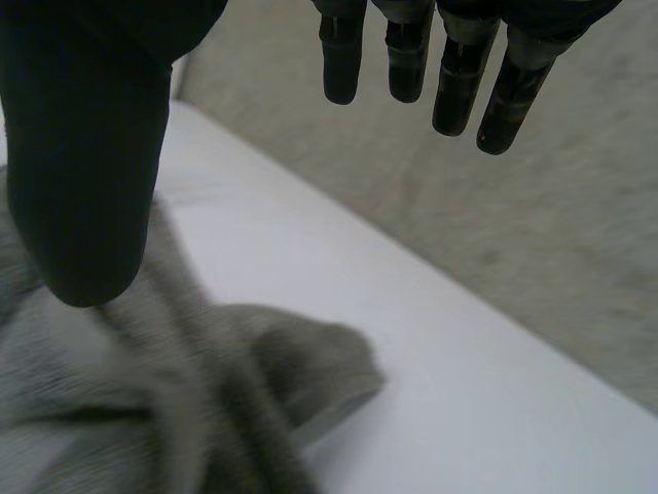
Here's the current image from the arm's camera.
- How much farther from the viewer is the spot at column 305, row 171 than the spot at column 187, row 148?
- About 121 millimeters.
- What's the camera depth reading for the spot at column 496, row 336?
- About 614 millimeters.
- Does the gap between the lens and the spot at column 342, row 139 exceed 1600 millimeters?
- No.
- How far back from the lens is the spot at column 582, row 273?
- About 628 millimeters.
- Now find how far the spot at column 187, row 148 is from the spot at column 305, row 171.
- About 238 millimeters.
